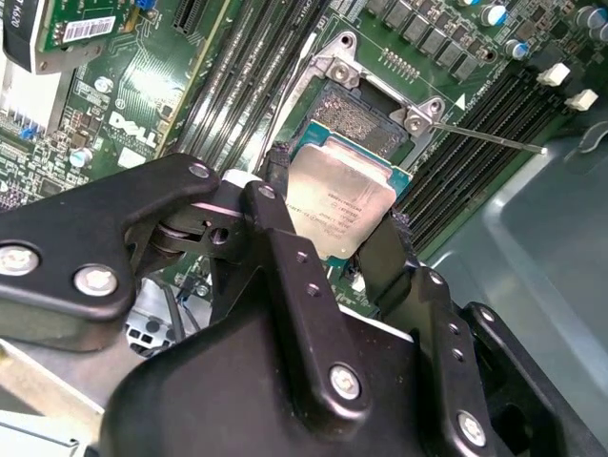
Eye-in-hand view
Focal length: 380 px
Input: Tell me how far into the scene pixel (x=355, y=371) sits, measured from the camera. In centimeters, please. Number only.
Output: 6.5
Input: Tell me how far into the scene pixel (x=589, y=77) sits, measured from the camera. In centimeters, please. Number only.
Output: 18.2
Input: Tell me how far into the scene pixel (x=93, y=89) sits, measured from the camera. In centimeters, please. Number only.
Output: 19.2
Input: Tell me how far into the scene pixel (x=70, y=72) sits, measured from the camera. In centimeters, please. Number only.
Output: 18.5
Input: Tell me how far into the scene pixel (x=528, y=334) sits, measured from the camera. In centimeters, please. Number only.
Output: 16.1
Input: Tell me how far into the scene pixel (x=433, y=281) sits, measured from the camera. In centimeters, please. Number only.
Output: 11.8
